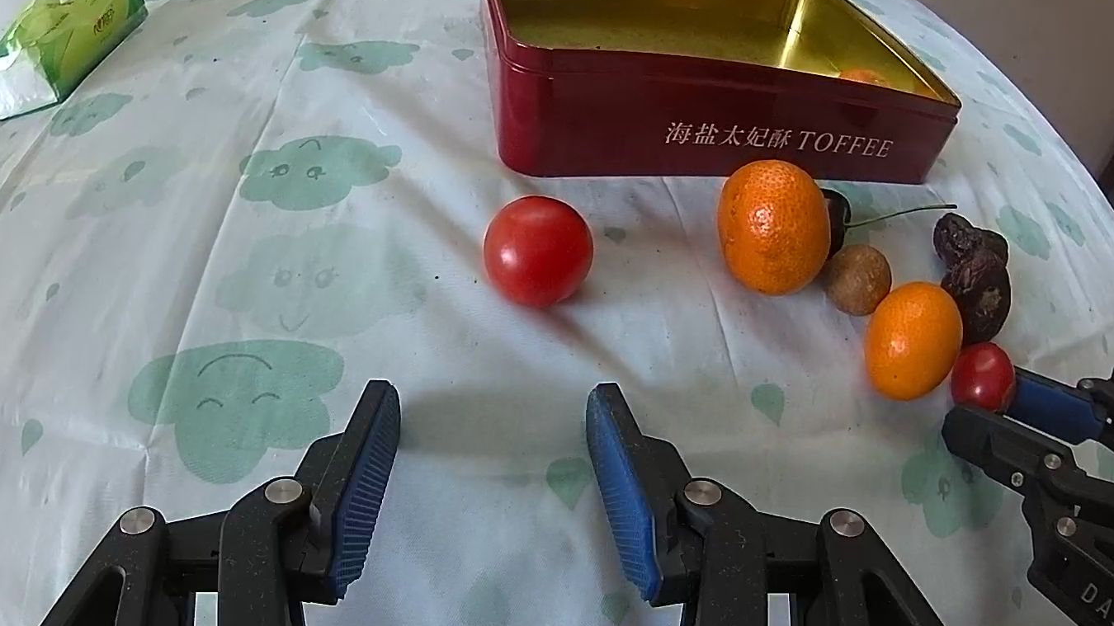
Query: Panning which way, right or left, would bring the small orange near 916,331 through the centre of the view before it exits?
Result: Right.
Query: Sweeping the gripper from the image's right edge toward its left edge, which object does it meet first, the glossy red tomato near 535,242 or the small orange near 916,331?
Result: The small orange.
